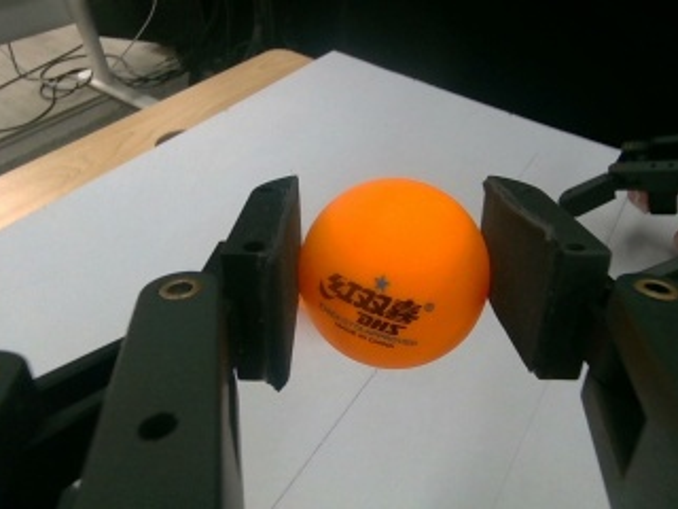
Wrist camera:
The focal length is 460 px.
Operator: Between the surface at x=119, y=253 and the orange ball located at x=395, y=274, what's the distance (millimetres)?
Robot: roughly 308 mm
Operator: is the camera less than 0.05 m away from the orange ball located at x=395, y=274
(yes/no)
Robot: no
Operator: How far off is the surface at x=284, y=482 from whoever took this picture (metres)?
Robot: roughly 0.239 m
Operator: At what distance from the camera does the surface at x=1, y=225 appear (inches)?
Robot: roughly 15.7 in
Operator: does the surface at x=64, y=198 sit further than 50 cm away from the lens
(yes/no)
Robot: no
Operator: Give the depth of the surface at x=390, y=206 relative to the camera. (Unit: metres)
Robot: roughly 0.102 m
